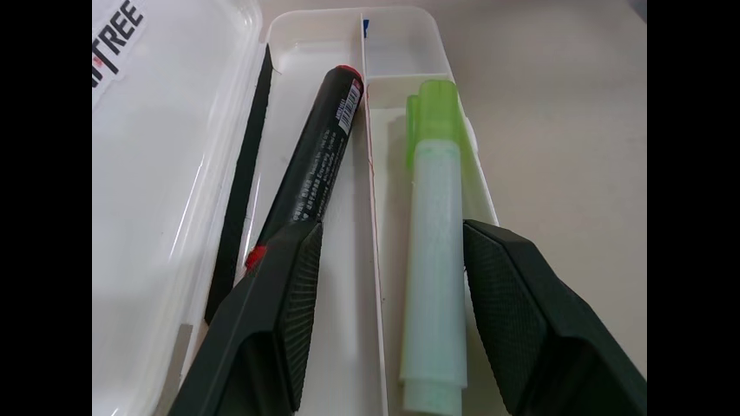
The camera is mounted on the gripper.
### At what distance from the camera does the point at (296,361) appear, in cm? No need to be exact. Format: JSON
{"answer_cm": 8}

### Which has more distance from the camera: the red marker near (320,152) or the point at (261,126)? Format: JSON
{"answer": "point at (261,126)"}

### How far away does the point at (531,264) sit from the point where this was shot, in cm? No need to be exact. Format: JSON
{"answer_cm": 7}

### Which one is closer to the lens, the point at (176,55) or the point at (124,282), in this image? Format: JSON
{"answer": "point at (124,282)"}

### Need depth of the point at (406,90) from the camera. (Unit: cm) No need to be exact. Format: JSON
{"answer_cm": 15}

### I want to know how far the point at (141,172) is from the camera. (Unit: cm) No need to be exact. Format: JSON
{"answer_cm": 10}

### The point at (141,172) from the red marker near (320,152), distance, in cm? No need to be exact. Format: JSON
{"answer_cm": 5}

